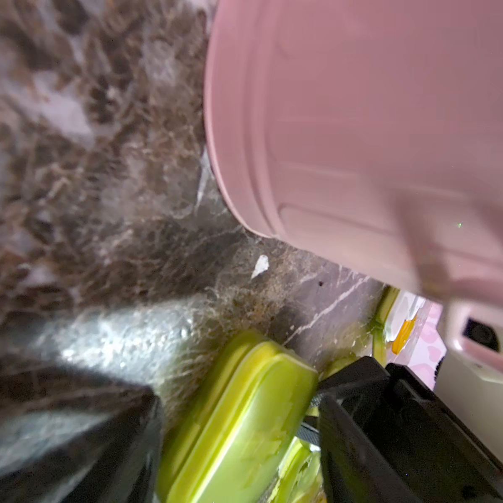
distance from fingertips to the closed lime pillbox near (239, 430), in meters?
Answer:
The separation between the fingertips and the closed lime pillbox near (239, 430) measures 0.013 m.
